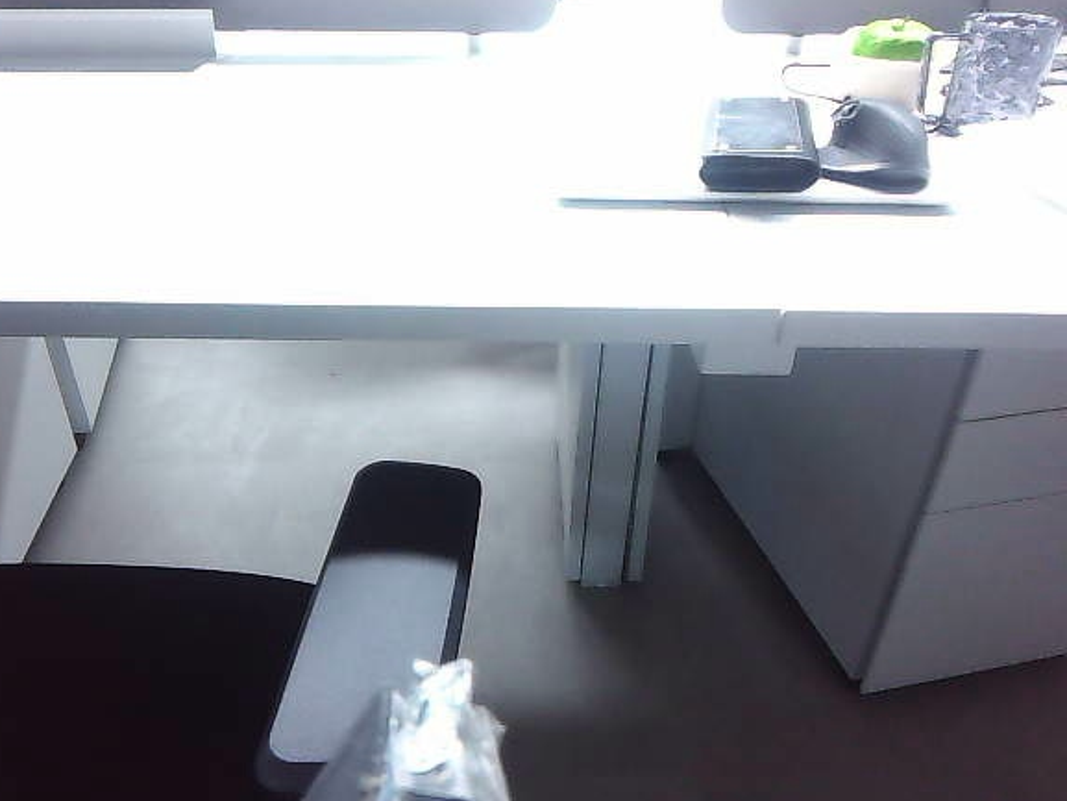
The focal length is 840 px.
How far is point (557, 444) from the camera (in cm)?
163.2
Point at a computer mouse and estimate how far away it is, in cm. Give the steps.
Pixel: (875, 150)
Edges: (833, 133), (927, 156)
Size in pixels = sqrt((927 - 833)^2 + (156 - 133)^2) = 97 px
Physical size: about 7.0 cm
Distance = focal length * physical size / size in pixels = 840 * 7.0 / 97 = 60.6 cm
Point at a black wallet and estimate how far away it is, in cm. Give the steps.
Pixel: (760, 148)
Edges: (707, 145), (814, 145)
Size in pixels = 814 - 707 = 107 px
Physical size: about 7.6 cm
Distance = focal length * physical size / size in pixels = 840 * 7.6 / 107 = 59.7 cm
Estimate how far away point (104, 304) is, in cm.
50.2
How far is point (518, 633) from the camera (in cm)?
125.0
